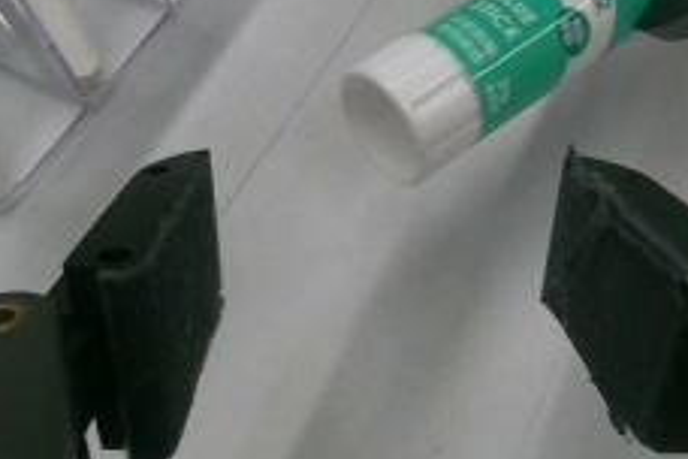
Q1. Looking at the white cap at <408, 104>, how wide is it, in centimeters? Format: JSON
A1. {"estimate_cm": 2.2}

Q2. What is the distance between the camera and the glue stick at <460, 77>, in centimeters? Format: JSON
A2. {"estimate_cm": 11.6}

